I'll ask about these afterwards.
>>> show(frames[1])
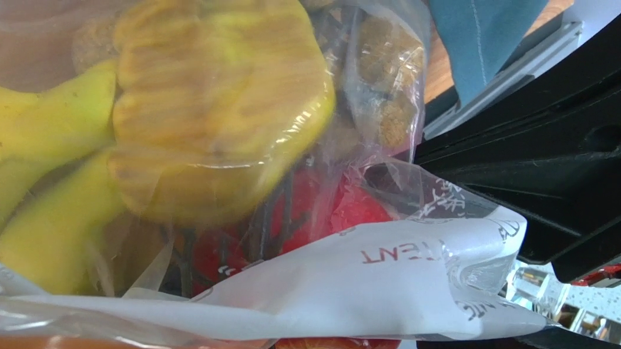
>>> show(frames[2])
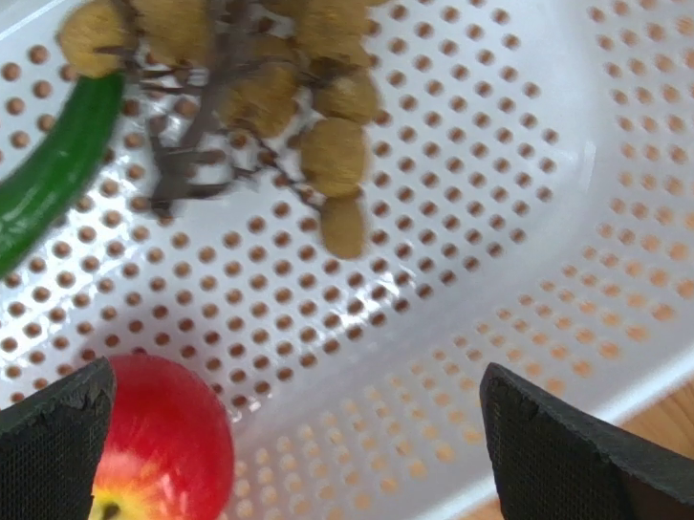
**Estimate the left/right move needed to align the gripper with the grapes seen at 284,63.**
left 0.6 centimetres

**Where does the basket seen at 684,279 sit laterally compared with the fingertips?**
right 13.9 centimetres

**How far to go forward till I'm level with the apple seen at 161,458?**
1.2 centimetres

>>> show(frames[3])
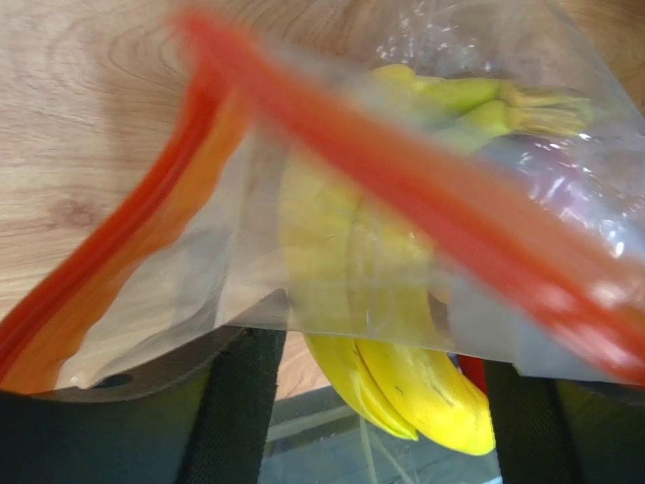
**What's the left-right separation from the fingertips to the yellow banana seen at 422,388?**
right 1.4 centimetres

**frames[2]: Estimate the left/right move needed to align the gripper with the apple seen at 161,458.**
left 4.7 centimetres

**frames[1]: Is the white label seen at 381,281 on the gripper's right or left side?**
right

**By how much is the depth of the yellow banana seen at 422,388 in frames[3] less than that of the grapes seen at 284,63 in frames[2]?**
5.7 centimetres

